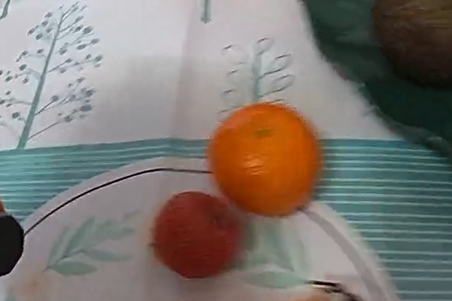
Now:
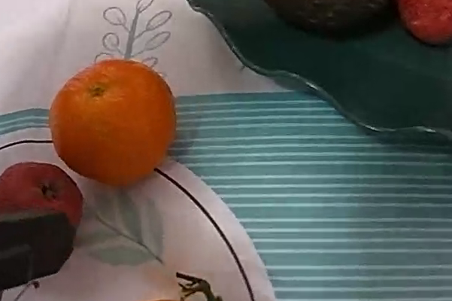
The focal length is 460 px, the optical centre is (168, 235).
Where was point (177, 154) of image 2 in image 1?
[316, 192]
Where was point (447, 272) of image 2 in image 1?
out of view
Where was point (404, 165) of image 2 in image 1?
out of view
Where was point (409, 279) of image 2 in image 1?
out of view
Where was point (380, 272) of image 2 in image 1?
out of view
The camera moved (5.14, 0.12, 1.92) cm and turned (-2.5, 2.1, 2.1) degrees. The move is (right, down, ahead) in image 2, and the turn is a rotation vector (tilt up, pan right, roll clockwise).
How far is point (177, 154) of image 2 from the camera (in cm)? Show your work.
Same point in image 1: (316, 192)
Lens distortion: too large to triangulate
Estimated depth ~ 17.3 cm
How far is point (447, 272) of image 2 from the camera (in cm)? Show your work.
Same point in image 1: out of view, so can't triangulate
Estimated depth ~ 13.3 cm
